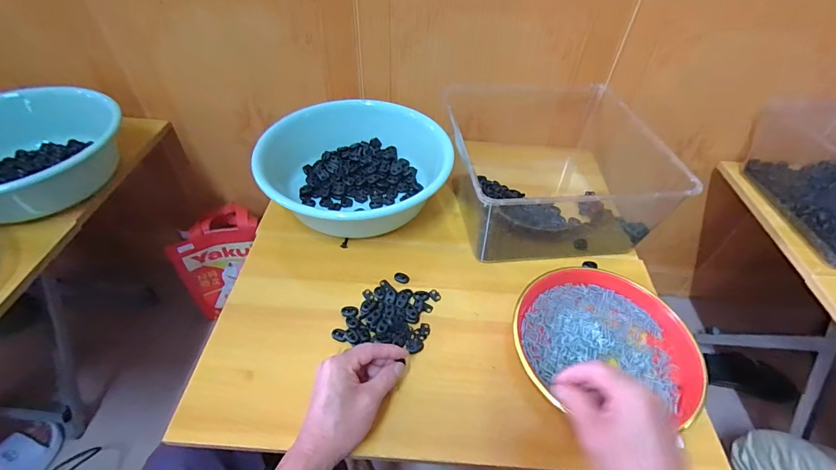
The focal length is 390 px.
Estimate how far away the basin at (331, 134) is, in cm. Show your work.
Edge pixels: (250, 169), (452, 169)
Actual size ≈ 33.4 cm
Size in pixels = 452 − 250 = 202 px
Depth = focal length × actual size ÷ size in pixels = 390 × 33.4 ÷ 202 = 64.5 cm
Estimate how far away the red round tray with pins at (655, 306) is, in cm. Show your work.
Edge pixels: (514, 346), (699, 346)
Actual size ≈ 24.0 cm
Size in pixels = 699 − 514 = 185 px
Depth = focal length × actual size ÷ size in pixels = 390 × 24.0 ÷ 185 = 50.6 cm
